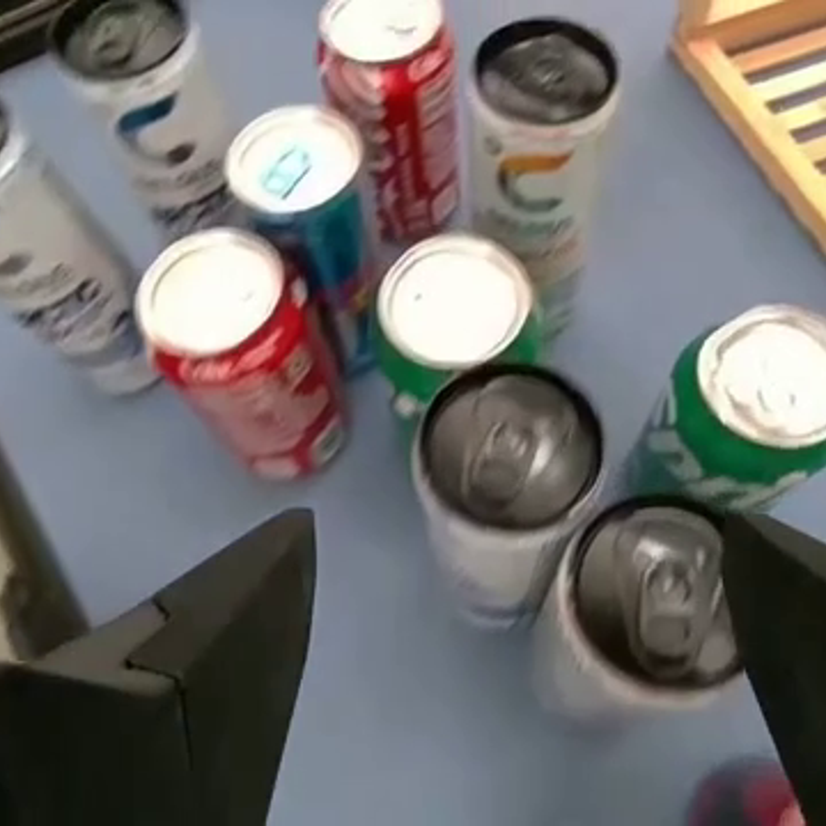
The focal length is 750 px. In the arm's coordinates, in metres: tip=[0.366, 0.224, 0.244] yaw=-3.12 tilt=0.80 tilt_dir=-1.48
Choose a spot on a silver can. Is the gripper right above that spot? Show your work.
Silver can: pixel (508, 439)
Spot straight below the gripper: (522, 691)
Gap right in the image ~ -0.003 m
Gap up in the image ~ 0.055 m
Image right, in the arm's axes = (cos(yaw), sin(yaw)) = (cos(-3.12), sin(-3.12)) = (-1.000, -0.022)
Image up, in the arm's axes = (-sin(yaw), cos(yaw)) = (0.022, -1.000)
Move = gap right * image right + gap up * image up = -0.003 * (-1.000, -0.022) + 0.055 * (0.022, -1.000) = (0.004, -0.055) m
Goal = tip + move = (0.366, 0.224) + (0.004, -0.055) = (0.370, 0.169) m
Length of the move = sqrt(0.004**2 + (-0.055)**2) = 0.055 m
Lined up (within 0.02 m)? 0.055 >= 0.02, so no
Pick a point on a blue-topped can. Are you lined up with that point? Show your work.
Blue-topped can: pixel (294, 159)
Spot straight below the gripper: (522, 691)
Gap right in the image ~ -0.083 m
Gap up in the image ~ 0.184 m
Image right, in the arm's axes = (cos(yaw), sin(yaw)) = (cos(-3.12), sin(-3.12)) = (-1.000, -0.022)
Image up, in the arm's axes = (-sin(yaw), cos(yaw)) = (0.022, -1.000)
Move = gap right * image right + gap up * image up = -0.083 * (-1.000, -0.022) + 0.184 * (0.022, -1.000) = (0.087, -0.182) m
Goal = tip + move = (0.366, 0.224) + (0.087, -0.182) = (0.453, 0.042) m
Length of the move = sqrt(0.087**2 + (-0.182)**2) = 0.202 m
Lined up (within 0.02 m)? 0.202 >= 0.02, so no
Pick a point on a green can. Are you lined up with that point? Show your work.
Green can: pixel (749, 427)
Spot straight below the gripper: (522, 691)
Gap right in the image ~ 0.076 m
Gap up in the image ~ 0.071 m
Image right, in the arm's axes = (cos(yaw), sin(yaw)) = (cos(-3.12), sin(-3.12)) = (-1.000, -0.022)
Image up, in the arm's axes = (-sin(yaw), cos(yaw)) = (0.022, -1.000)
Move = gap right * image right + gap up * image up = 0.076 * (-1.000, -0.022) + 0.071 * (0.022, -1.000) = (-0.074, -0.073) m
Goal = tip + move = (0.366, 0.224) + (-0.074, -0.073) = (0.292, 0.151) m
Length of the move = sqrt((-0.074)**2 + (-0.073)**2) = 0.104 m
Lined up (within 0.02 m)? 0.104 >= 0.02, so no
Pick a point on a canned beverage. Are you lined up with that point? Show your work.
Canned beverage: pixel (237, 345)
Spot straight below the gripper: (522, 691)
Gap right in the image ~ -0.100 m
Gap up in the image ~ 0.108 m
Image right, in the arm's axes = (cos(yaw), sin(yaw)) = (cos(-3.12), sin(-3.12)) = (-1.000, -0.022)
Image up, in the arm's axes = (-sin(yaw), cos(yaw)) = (0.022, -1.000)
Move = gap right * image right + gap up * image up = -0.100 * (-1.000, -0.022) + 0.108 * (0.022, -1.000) = (0.102, -0.106) m
Goal = tip + move = (0.366, 0.224) + (0.102, -0.106) = (0.468, 0.118) m
Length of the move = sqrt(0.102**2 + (-0.106)**2) = 0.147 m
Lined up (within 0.02 m)? 0.147 >= 0.02, so no
